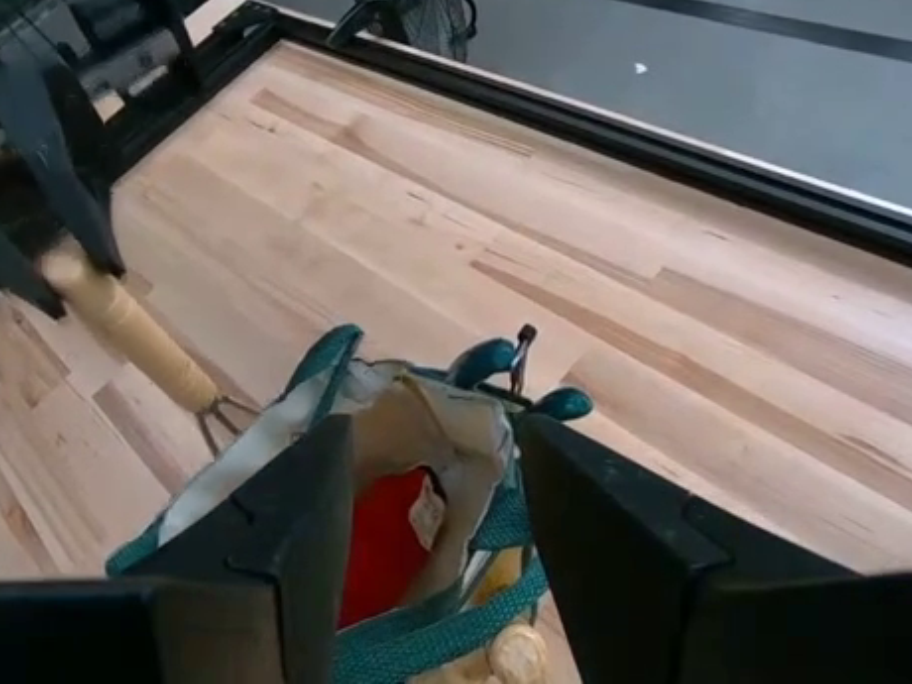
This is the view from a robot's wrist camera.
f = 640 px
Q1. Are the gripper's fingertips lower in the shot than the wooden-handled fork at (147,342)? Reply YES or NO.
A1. YES.

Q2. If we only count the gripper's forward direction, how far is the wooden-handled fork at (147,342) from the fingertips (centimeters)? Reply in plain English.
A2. Measured along the approach axis, the fingertips are short of the wooden-handled fork at (147,342) by 12.0 cm.

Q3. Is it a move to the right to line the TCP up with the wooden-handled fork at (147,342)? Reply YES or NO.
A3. NO

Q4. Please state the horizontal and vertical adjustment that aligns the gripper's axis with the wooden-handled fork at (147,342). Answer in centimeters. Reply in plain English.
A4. To center the wooden-handled fork at (147,342) on the tool axis, the gripper moves 9.8 cm to the left and 3.1 cm down.

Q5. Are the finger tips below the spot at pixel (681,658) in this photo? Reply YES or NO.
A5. NO.

